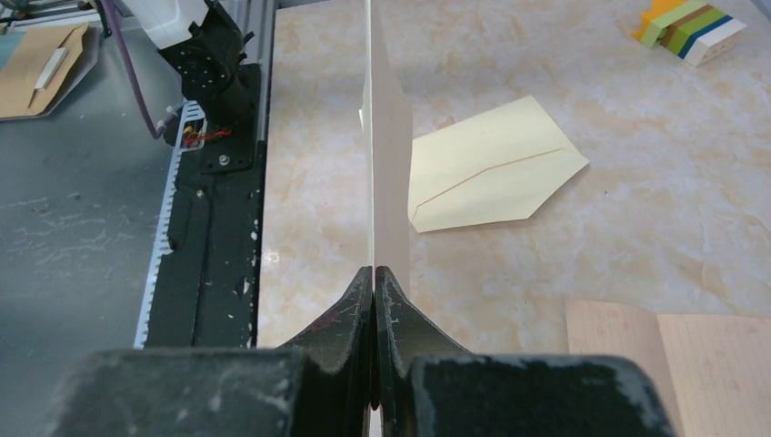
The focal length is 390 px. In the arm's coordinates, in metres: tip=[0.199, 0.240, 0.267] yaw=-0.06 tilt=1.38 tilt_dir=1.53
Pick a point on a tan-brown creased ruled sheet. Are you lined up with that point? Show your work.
Tan-brown creased ruled sheet: at (702, 354)
Going straight down, the gripper lands at: (403, 375)
Gap right in the picture ≈ 0.269 m
Gap up in the picture ≈ 0.013 m
Picture right, in the arm's axes = (cos(yaw), sin(yaw)) = (cos(-0.06), sin(-0.06)) = (0.998, -0.060)
Picture up, in the arm's axes = (-sin(yaw), cos(yaw)) = (0.060, 0.998)
Move = gap right × picture right + gap up × picture up = 0.269 × (0.998, -0.060) + 0.013 × (0.060, 0.998) = (0.269, -0.003) m
Goal = tip + move = (0.199, 0.240) + (0.269, -0.003) = (0.468, 0.237) m
Length of the move = √(0.269² + (-0.003)²) = 0.269 m
Lined up (within 0.02 m)? 0.269 ≥ 0.02, so no
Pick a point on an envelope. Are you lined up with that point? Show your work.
Envelope: at (494, 163)
Going straight down, the gripper lands at: (403, 375)
Gap right in the picture ≈ 0.114 m
Gap up in the picture ≈ 0.238 m
Picture right, in the arm's axes = (cos(yaw), sin(yaw)) = (cos(-0.06), sin(-0.06)) = (0.998, -0.060)
Picture up, in the arm's axes = (-sin(yaw), cos(yaw)) = (0.060, 0.998)
Move = gap right × picture right + gap up × picture up = 0.114 × (0.998, -0.060) + 0.238 × (0.060, 0.998) = (0.128, 0.231) m
Goal = tip + move = (0.199, 0.240) + (0.128, 0.231) = (0.327, 0.471) m
Length of the move = √(0.128² + 0.231²) = 0.264 m
Lined up (within 0.02 m)? 0.264 ≥ 0.02, so no
